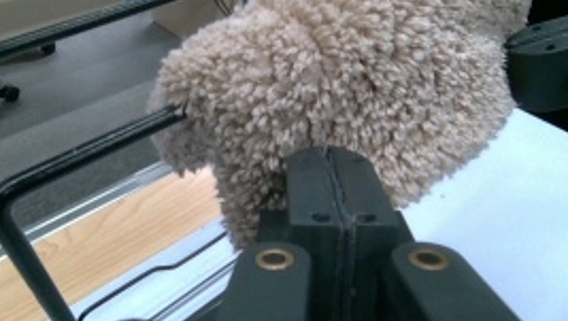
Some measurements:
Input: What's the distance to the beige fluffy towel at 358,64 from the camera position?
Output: 0.128 m
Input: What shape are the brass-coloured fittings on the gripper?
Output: They are round, like small rings.
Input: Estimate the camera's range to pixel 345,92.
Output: 0.120 m
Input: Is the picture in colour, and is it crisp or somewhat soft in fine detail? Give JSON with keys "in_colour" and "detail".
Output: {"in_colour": true, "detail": "somewhat soft"}
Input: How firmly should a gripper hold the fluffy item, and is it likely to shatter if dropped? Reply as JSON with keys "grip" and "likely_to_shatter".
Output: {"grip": "gentle but secure", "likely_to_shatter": false}
